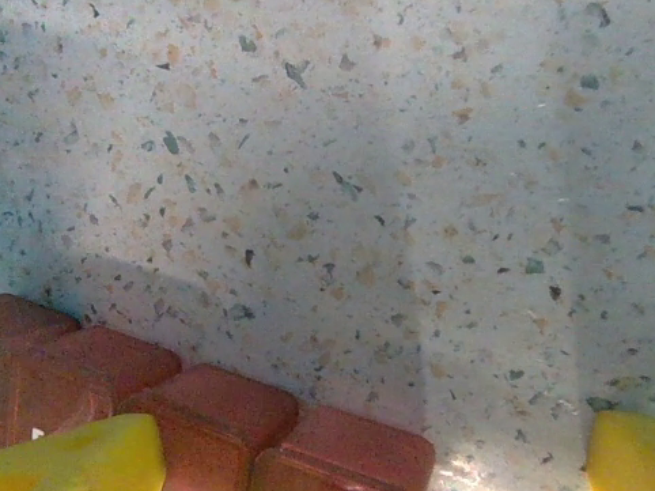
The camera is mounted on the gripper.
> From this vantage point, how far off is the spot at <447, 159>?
9.3 centimeters
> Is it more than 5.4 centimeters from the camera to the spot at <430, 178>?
yes
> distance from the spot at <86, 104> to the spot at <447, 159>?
8.2 centimeters
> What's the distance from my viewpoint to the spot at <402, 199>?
9.7 centimeters
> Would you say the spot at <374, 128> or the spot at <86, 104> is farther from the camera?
the spot at <86, 104>
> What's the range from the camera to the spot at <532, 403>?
9.3 centimeters
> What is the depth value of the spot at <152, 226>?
11.9 centimeters
